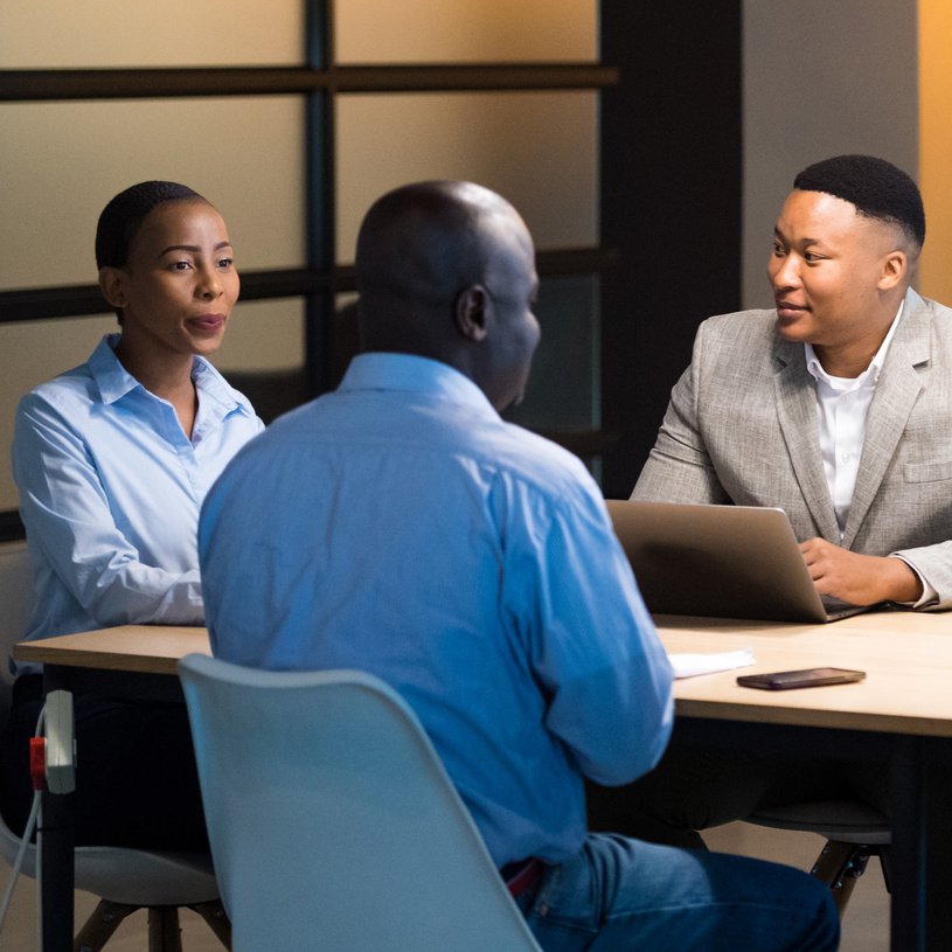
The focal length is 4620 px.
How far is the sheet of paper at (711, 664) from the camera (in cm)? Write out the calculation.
Opposite edges: (670, 667), (755, 661)
Actual span: about 9.9 cm
Span in pixels = sqrt((755 - 670)^2 + (667 - 661)^2) = 85 px
Depth = focal length * actual span / span in pixels = 4620 * 9.9 / 85 = 538.1 cm
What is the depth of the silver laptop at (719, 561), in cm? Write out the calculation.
Opposite edges: (606, 503), (863, 610)
Actual span: about 35.7 cm
Span in pixels = sqrt((863 - 606)^2 + (610 - 503)^2) = 278 px
Depth = focal length * actual span / span in pixels = 4620 * 35.7 / 278 = 593.3 cm
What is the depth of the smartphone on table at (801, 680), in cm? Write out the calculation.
Opposite edges: (739, 685), (864, 672)
Actual span: about 14.3 cm
Span in pixels = sqrt((864 - 739)^2 + (685 - 672)^2) = 126 px
Depth = focal length * actual span / span in pixels = 4620 * 14.3 / 126 = 524.3 cm
